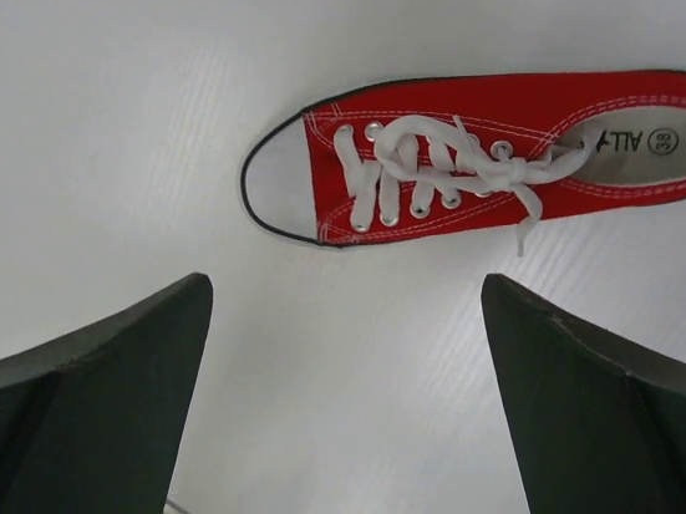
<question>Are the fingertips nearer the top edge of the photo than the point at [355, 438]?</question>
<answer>yes</answer>
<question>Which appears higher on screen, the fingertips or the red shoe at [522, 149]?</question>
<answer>the red shoe at [522, 149]</answer>
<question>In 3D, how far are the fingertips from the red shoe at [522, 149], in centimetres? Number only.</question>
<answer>11.5</answer>
